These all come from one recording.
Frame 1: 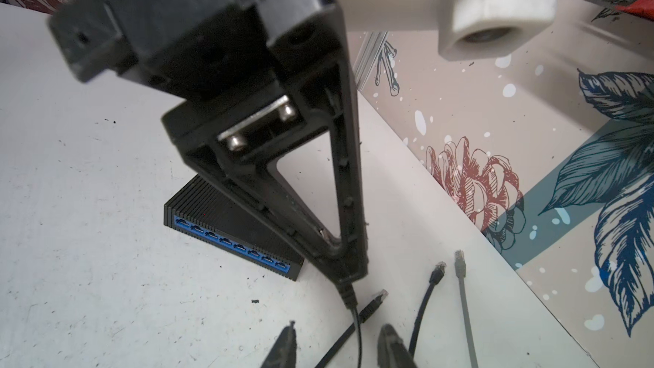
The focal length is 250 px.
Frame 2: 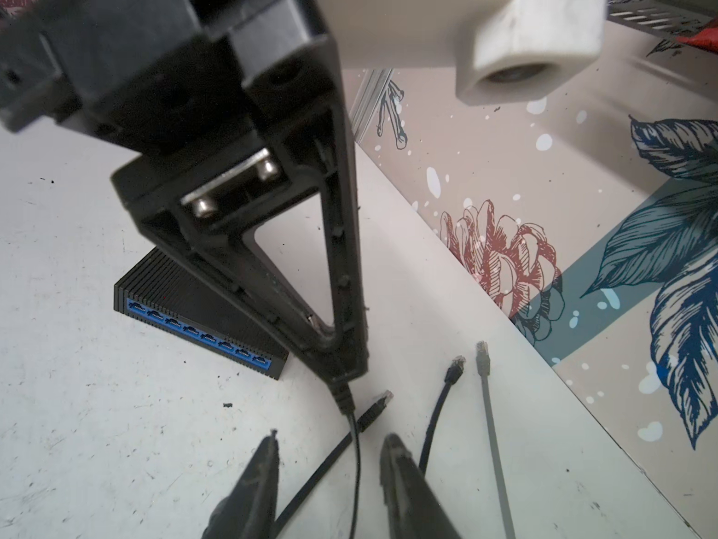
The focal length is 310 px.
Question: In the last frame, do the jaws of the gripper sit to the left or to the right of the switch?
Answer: Right.

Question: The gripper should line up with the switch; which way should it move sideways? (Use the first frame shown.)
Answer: Left.

